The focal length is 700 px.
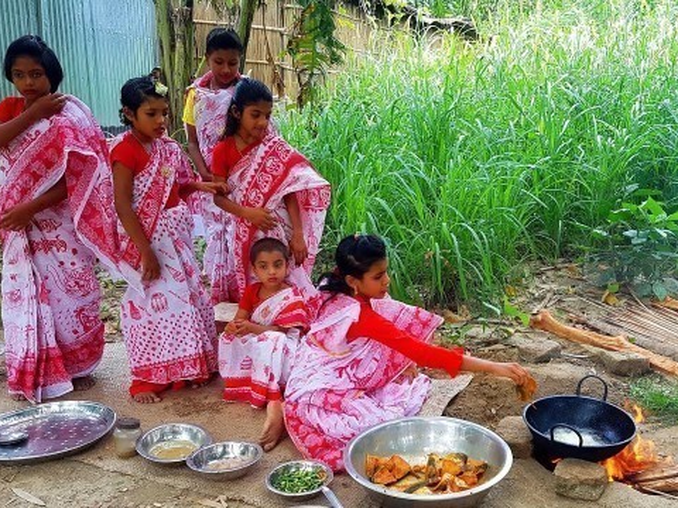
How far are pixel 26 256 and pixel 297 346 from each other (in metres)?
1.41

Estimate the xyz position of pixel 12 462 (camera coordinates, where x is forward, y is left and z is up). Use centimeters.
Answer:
(300, 137, -87)

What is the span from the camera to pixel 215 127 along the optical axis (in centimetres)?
411

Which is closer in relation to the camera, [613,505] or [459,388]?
[613,505]

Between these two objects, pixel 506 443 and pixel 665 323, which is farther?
pixel 665 323

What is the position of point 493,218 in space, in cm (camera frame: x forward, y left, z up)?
(459, -102, 24)

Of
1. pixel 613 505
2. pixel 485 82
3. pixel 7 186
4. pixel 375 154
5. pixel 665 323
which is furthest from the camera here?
pixel 485 82

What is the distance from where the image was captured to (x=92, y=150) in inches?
136

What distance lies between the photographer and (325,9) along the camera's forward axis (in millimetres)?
5391

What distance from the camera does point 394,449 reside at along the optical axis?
2.87m

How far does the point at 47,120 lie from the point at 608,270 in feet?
11.3

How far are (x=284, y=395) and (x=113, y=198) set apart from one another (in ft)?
4.28

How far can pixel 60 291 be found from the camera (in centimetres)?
365

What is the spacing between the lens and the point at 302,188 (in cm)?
364

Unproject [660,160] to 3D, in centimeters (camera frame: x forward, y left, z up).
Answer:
(504, -235, 69)

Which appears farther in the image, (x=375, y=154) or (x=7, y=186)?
(x=375, y=154)

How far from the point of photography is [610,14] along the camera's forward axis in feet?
24.0

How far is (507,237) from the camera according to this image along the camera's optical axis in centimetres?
468

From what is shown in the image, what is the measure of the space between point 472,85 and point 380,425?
408 cm

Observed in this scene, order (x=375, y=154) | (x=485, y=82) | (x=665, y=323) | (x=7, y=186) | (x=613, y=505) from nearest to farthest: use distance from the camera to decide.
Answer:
(x=613, y=505), (x=7, y=186), (x=665, y=323), (x=375, y=154), (x=485, y=82)

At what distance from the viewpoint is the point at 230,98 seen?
3.92 metres

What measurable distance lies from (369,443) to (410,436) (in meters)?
0.19

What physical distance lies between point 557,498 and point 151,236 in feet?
7.36
